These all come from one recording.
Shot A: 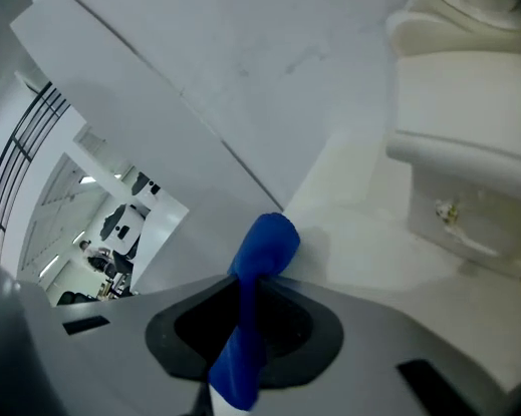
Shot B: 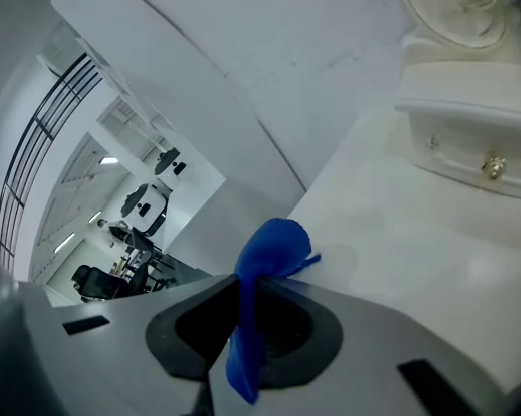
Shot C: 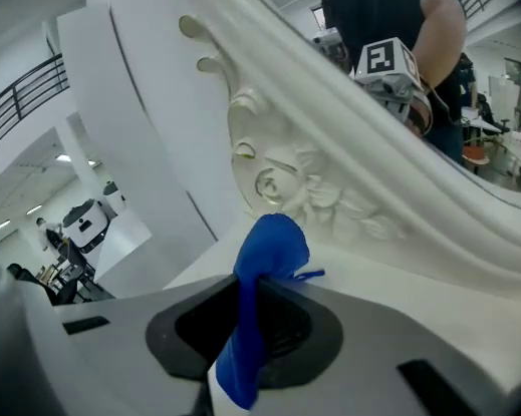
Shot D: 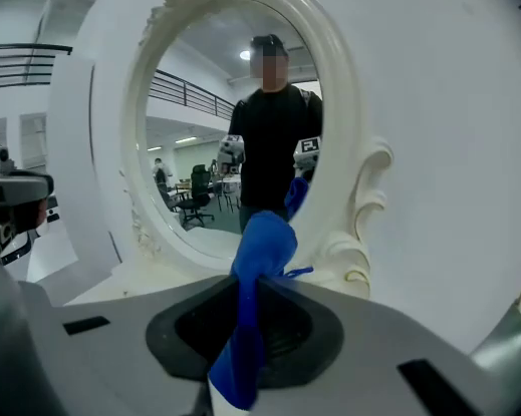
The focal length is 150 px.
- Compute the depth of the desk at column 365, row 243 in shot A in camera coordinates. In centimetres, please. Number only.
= 12
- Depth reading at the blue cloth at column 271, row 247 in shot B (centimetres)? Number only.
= 11
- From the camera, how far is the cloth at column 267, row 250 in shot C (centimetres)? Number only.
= 11
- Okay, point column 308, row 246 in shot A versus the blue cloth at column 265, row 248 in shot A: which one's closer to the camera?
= blue cloth at column 265, row 248 in shot A
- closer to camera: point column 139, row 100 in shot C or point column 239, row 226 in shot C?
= point column 239, row 226 in shot C
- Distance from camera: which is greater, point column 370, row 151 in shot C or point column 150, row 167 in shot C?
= point column 150, row 167 in shot C
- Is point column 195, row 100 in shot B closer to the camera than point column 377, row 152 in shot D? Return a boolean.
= False
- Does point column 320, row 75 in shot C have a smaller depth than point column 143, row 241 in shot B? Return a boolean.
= True
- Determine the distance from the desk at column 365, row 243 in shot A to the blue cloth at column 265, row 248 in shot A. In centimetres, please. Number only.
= 9
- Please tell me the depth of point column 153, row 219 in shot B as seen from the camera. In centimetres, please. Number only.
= 158
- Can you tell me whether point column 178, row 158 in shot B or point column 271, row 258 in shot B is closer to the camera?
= point column 271, row 258 in shot B
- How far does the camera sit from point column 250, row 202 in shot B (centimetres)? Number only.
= 60
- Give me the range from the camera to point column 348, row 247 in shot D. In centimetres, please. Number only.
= 20
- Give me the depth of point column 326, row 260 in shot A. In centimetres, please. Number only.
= 13
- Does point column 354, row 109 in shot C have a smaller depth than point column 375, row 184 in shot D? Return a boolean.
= True
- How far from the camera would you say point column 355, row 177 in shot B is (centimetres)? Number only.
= 20
